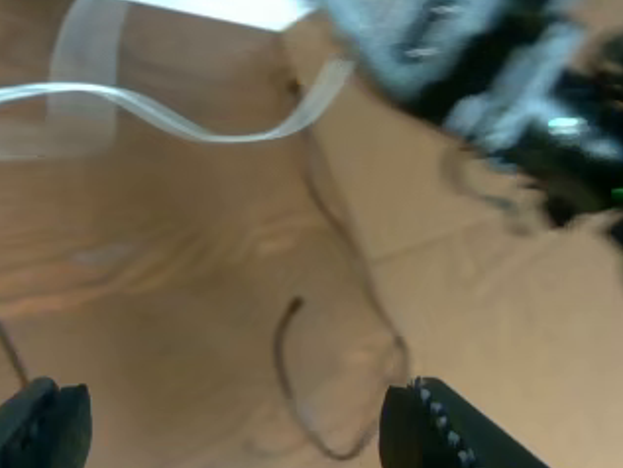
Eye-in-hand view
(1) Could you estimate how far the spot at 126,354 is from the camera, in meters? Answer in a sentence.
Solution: Measured from the camera, the spot at 126,354 is 0.591 meters away.
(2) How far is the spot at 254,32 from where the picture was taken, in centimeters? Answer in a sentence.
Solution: Along the camera's viewing axis, the spot at 254,32 is 99.0 centimeters out.
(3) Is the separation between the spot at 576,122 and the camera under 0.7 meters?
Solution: Yes.
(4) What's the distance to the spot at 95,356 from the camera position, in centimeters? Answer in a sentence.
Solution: In camera coordinates, the spot at 95,356 has a depth of 56.3 centimeters.
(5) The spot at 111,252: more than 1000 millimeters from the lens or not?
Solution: No.
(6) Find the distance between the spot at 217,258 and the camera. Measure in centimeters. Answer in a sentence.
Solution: The spot at 217,258 appears at a camera distance of 74.1 centimeters.
